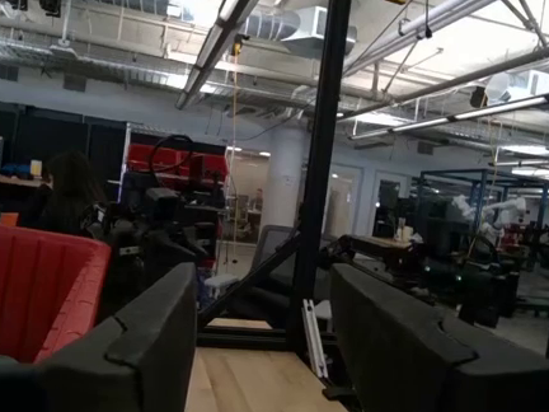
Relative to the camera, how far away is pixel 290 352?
838 millimetres

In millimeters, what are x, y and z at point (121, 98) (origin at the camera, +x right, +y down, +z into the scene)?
(-2041, -1431, 5309)

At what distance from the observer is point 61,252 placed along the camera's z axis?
0.530 metres

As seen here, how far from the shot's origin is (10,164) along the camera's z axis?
4530 mm

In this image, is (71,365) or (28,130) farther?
(28,130)

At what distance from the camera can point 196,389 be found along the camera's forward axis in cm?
60.1

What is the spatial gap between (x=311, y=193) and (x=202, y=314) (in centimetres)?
32.0

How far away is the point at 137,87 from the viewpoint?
539.5 centimetres

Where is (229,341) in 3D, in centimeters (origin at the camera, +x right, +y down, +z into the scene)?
(-9.1, 27.1, 81.2)

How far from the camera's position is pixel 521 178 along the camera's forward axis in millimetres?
5765

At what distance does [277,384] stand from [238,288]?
0.199m

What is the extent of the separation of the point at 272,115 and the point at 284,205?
4.191ft

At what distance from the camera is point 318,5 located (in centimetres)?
394.1

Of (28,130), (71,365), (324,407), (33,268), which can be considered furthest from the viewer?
(28,130)

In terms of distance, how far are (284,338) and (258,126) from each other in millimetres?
5176

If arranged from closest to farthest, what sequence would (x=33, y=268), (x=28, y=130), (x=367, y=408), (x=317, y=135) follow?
(x=367, y=408)
(x=33, y=268)
(x=317, y=135)
(x=28, y=130)

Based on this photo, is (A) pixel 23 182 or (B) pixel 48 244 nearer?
(B) pixel 48 244

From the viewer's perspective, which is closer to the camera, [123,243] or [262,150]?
[123,243]

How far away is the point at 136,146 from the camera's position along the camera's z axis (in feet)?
16.191

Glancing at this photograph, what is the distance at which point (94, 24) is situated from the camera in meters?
4.547

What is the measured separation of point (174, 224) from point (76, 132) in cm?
500.2

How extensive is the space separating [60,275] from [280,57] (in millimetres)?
4899

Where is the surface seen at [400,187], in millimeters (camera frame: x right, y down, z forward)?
(1753, -255, 6025)
